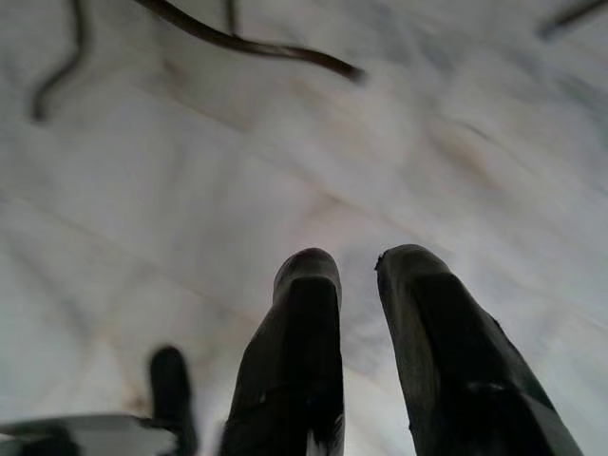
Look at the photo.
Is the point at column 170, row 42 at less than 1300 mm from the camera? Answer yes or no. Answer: Yes.
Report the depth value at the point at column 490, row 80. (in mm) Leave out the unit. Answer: 727
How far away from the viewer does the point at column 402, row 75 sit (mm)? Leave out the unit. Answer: 730
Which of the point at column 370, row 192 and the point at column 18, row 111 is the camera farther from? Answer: point at column 18, row 111
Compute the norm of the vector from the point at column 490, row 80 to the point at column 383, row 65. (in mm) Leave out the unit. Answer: 207
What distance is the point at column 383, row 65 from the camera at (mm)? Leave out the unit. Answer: 736
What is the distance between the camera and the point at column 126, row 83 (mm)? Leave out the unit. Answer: 802
